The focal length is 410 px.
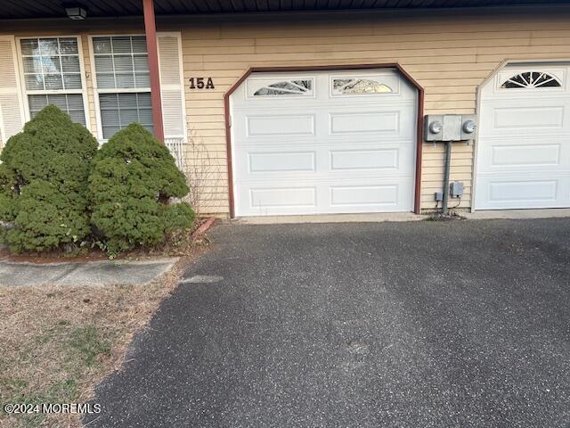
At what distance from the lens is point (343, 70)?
596cm

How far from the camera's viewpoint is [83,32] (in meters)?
5.88

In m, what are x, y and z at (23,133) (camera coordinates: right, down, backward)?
(-2.80, -0.86, -4.38)

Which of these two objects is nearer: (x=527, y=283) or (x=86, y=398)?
(x=86, y=398)

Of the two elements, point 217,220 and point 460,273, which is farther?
point 217,220

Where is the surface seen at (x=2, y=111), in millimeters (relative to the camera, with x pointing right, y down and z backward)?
(-4212, -1519, -6086)

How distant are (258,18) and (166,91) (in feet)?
5.49

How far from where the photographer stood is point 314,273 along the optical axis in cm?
386

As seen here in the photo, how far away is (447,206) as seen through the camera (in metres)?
6.14

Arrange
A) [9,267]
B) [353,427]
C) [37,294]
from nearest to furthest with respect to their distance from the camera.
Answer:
[353,427] < [37,294] < [9,267]

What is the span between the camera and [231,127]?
6.08 meters

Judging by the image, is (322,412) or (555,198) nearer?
(322,412)

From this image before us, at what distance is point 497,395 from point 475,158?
4.71 m

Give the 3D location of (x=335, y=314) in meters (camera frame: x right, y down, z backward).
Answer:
(0.37, 0.74, -3.00)

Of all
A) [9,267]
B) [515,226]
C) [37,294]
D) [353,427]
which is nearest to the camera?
[353,427]

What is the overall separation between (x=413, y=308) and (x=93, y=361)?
2.20 metres

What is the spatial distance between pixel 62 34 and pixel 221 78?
7.76 feet

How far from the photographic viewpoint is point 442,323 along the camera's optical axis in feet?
9.29

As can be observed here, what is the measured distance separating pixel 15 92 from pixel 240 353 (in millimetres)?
5777

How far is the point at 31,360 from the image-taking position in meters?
2.38

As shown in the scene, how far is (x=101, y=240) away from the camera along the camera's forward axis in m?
4.45

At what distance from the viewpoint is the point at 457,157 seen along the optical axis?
606 cm

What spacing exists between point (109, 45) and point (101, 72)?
0.41 m
